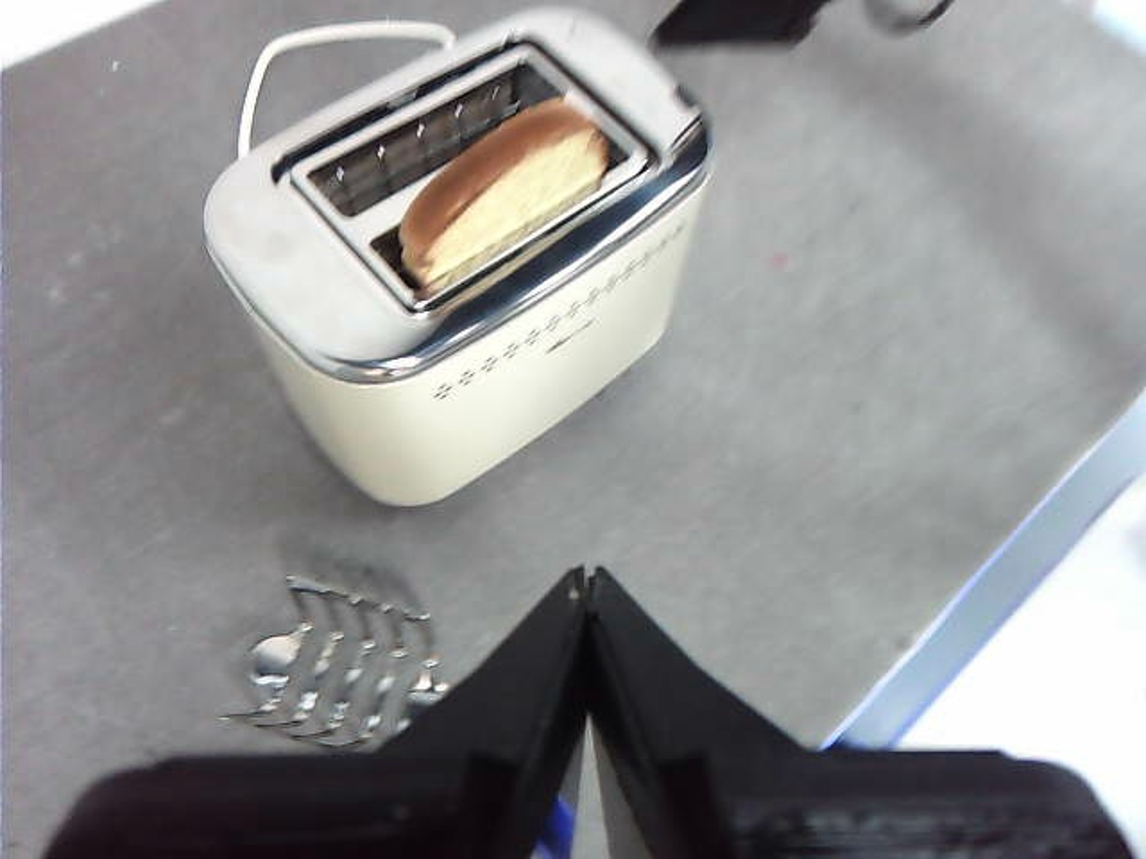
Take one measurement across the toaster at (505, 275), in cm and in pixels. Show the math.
Actual size ≈ 21.8 cm
Edge pixels: (391, 73), (579, 405)
Size in the image = √((579 - 391)² + (405 - 73)²) = 382 px
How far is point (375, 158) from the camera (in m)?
0.425
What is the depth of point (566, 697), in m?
0.102
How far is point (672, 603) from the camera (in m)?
0.501
